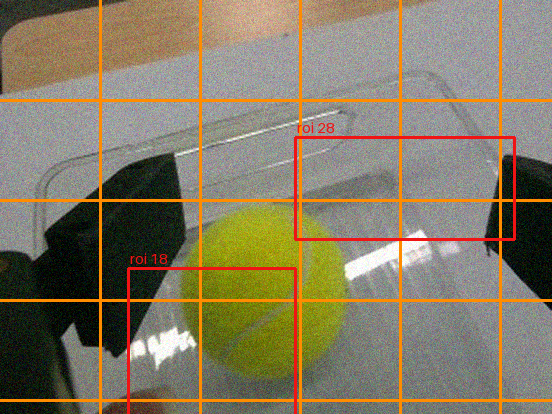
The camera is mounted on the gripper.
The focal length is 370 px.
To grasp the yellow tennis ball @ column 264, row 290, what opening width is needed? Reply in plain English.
The yellow tennis ball @ column 264, row 290 is approximately 59 mm in width.
